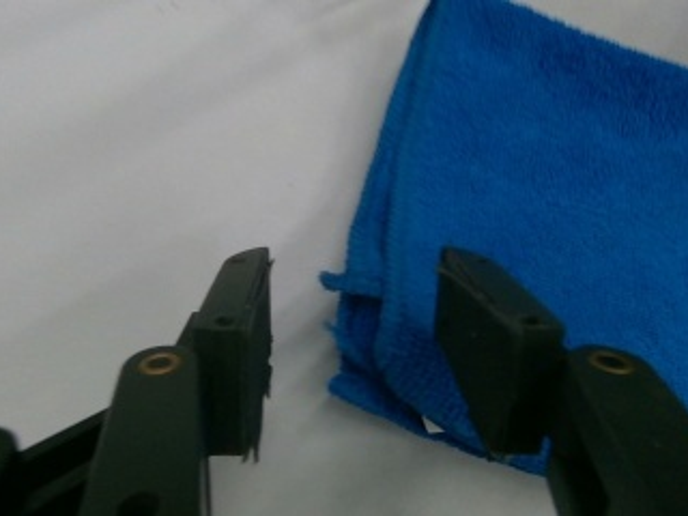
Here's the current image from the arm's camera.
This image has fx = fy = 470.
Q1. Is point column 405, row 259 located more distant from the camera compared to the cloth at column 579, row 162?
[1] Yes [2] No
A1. 2

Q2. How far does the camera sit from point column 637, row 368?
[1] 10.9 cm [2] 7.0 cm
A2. 2

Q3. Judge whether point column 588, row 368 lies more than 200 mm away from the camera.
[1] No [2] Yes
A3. 1

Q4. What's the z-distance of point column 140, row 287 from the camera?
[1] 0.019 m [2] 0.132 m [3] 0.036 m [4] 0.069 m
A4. 2

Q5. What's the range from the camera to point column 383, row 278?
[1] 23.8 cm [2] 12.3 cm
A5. 2

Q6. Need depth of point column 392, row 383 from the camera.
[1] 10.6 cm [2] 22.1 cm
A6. 1

